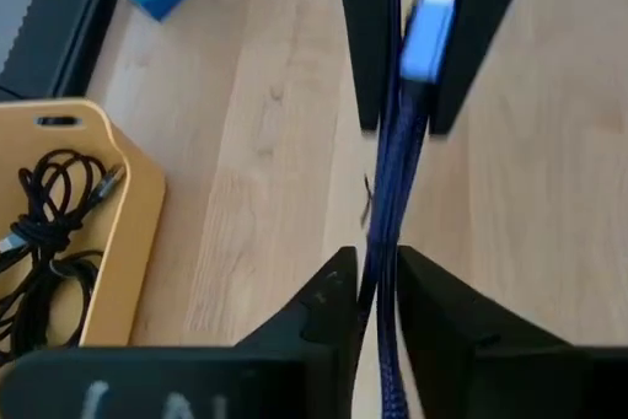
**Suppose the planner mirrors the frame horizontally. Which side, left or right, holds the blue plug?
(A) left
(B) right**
A

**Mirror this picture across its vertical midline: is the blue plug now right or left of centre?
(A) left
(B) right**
A

